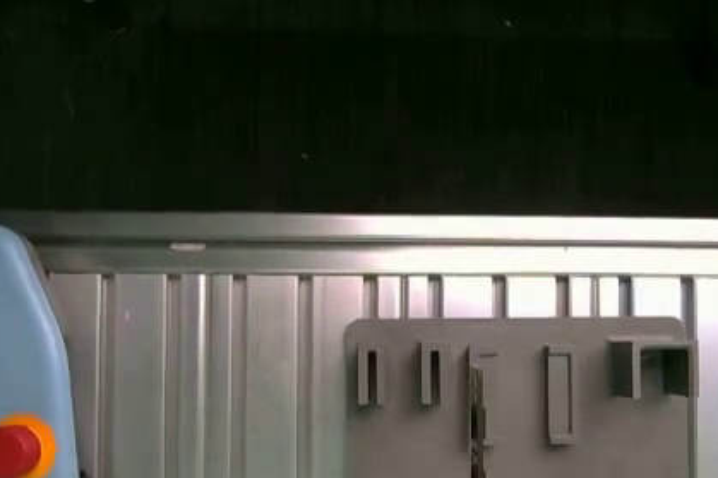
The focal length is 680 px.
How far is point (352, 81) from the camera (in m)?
1.219
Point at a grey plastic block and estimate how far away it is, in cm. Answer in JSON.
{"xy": [641, 362], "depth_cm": 41.5}
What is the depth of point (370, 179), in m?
1.214
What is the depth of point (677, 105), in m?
1.246
